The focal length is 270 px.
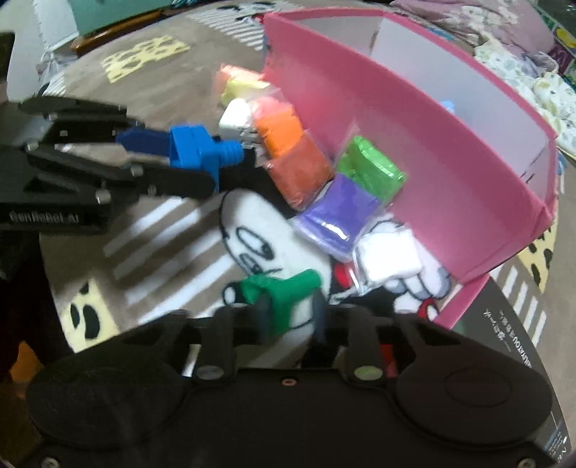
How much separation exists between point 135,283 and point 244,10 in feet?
2.050

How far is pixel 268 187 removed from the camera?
0.709 feet

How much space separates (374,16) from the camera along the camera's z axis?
257 millimetres

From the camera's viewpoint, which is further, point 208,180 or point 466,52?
point 466,52

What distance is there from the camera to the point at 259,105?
0.685ft

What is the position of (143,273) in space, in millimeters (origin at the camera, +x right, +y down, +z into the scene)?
(-107, 30, 175)

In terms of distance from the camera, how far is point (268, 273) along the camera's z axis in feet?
0.603

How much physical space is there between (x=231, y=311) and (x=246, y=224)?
0.114m

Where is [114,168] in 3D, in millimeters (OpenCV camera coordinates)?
(-80, -29, 101)

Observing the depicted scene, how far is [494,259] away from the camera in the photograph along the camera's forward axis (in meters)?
0.149

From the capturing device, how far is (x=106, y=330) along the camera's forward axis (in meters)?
0.152

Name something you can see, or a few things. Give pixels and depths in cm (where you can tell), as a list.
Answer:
- green plastic block (280, 287): 13.7 cm
- dark booklet (511, 331)

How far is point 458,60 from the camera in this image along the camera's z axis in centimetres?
22.9

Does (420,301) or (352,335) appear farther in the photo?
(420,301)

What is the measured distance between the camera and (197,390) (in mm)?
49

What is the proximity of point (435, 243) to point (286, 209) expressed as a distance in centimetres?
12.3

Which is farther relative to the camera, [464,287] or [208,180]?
[464,287]

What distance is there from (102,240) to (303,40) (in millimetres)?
230
